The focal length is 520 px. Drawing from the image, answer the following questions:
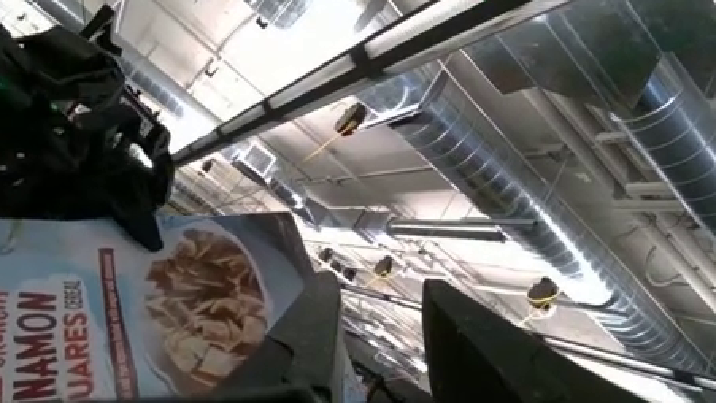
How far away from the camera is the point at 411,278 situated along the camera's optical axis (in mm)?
5603

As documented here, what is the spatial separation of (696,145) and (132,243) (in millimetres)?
2438

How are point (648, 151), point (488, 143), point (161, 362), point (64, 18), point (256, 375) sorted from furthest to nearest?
point (64, 18), point (488, 143), point (648, 151), point (161, 362), point (256, 375)

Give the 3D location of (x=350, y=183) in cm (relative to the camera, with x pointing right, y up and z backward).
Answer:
(-8.9, 18.8, -551.5)

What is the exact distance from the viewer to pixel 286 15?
336.5 centimetres

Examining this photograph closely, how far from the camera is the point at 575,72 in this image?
7.358 feet

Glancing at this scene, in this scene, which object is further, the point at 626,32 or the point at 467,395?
the point at 626,32

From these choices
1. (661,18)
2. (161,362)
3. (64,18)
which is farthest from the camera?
(64,18)

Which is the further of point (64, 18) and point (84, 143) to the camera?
point (64, 18)

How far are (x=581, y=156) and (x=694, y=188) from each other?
0.87 meters

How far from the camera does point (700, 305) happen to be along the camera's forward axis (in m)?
3.72

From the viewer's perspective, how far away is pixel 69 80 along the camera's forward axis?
17.31 inches

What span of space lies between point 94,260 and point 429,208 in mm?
4807

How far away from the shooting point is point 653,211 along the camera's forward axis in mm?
3370

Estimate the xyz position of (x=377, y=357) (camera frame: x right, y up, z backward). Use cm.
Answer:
(20.0, -166.8, -544.1)

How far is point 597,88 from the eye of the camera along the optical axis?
224.3cm

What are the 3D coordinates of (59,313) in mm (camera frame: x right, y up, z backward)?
(-210, -79, -351)

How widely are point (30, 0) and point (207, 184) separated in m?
2.33

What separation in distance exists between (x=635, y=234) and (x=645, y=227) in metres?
0.10

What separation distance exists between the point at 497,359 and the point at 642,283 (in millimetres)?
4388

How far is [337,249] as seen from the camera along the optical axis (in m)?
5.79

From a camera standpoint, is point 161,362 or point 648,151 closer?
point 161,362

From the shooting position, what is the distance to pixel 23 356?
321mm
